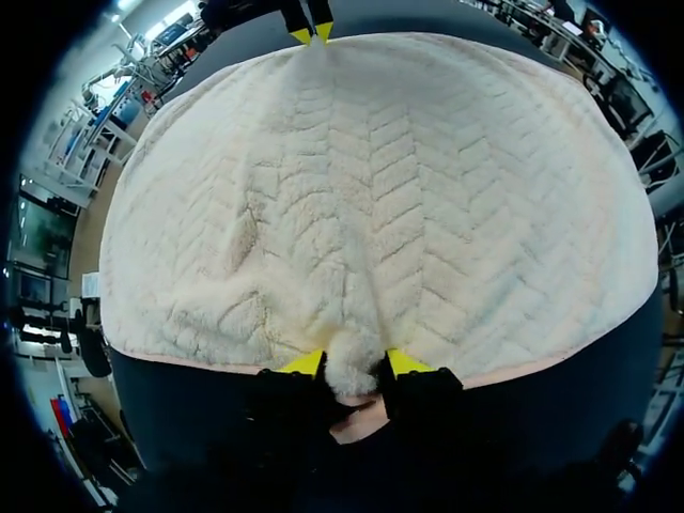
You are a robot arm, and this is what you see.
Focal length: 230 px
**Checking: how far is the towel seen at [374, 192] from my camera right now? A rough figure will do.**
11 centimeters

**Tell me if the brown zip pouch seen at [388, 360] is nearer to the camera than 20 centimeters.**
Not found

